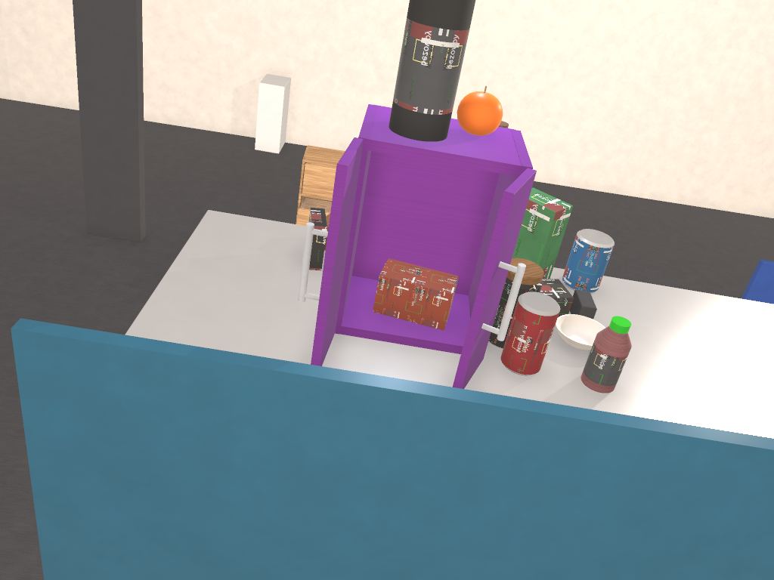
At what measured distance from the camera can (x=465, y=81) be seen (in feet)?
14.047

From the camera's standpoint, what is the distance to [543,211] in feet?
4.184

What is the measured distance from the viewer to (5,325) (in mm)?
2475

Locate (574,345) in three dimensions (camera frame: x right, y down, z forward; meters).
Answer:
(0.319, 0.094, 1.204)

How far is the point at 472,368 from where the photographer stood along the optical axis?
42.51 inches

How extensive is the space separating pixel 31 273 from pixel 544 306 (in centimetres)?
235.6

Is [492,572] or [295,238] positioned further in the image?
[295,238]

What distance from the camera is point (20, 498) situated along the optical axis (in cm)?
187.1

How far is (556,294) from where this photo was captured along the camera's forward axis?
4.210 feet

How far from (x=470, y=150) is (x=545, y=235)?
338mm

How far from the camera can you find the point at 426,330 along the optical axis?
46.03 inches

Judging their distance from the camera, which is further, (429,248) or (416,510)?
(429,248)

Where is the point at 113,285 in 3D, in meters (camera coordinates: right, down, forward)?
(-1.078, -0.016, 2.795)

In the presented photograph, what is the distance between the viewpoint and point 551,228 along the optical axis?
127.6 centimetres

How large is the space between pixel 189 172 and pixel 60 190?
2.232 feet

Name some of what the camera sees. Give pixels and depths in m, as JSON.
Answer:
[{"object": "bowl", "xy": [578, 330], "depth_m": 1.267}, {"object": "box", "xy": [318, 241], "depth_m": 1.282}]

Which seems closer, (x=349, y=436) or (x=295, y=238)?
(x=349, y=436)

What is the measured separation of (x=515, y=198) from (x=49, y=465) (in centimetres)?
64.7
